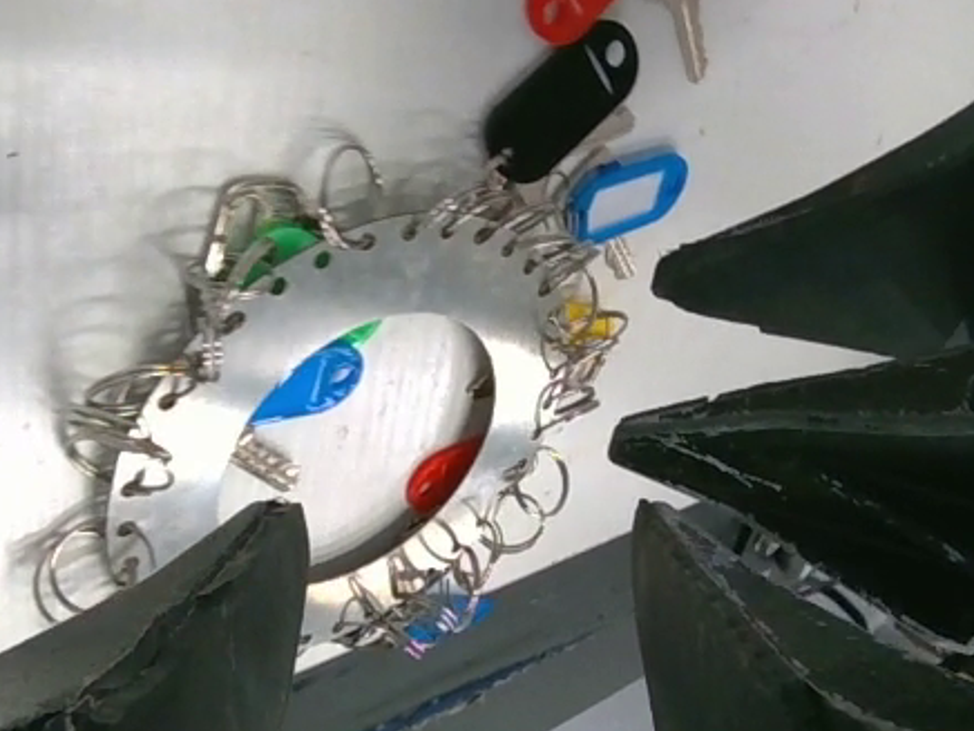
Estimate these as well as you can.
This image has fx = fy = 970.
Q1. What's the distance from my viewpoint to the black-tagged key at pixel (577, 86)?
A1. 243mm

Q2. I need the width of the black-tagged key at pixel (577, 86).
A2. 21mm

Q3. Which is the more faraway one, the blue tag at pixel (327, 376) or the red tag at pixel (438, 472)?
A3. the red tag

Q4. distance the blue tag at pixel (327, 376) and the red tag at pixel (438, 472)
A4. 69mm

